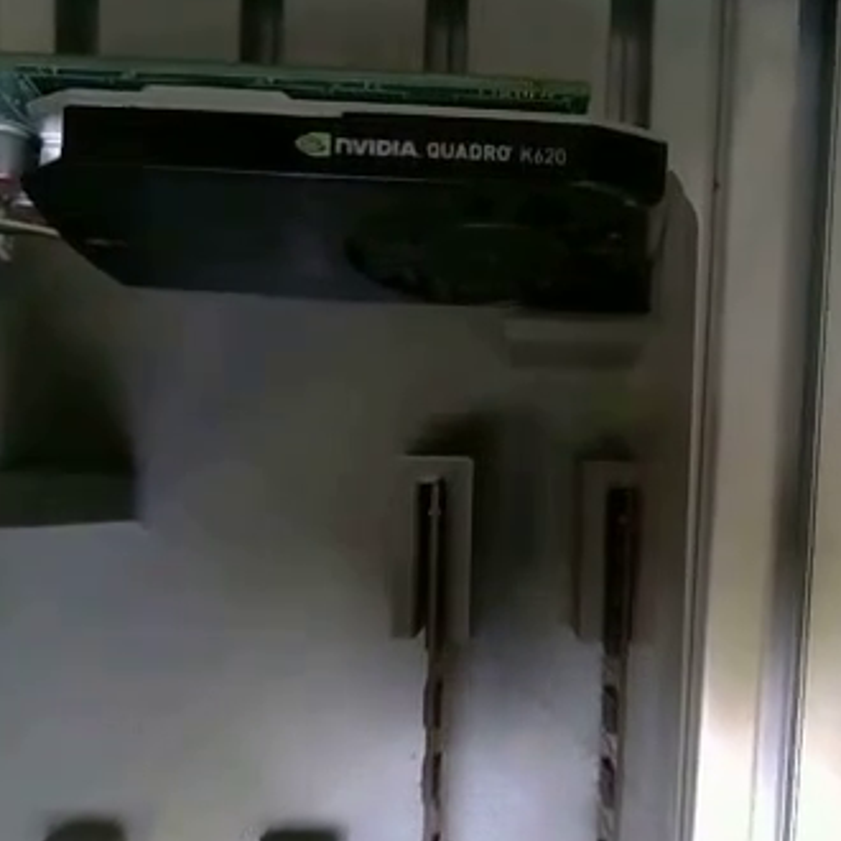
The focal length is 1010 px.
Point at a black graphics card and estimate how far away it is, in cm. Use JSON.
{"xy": [268, 197], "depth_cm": 14.3}
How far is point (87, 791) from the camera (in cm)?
21.6
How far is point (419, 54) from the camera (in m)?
0.211
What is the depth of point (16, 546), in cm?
21.1
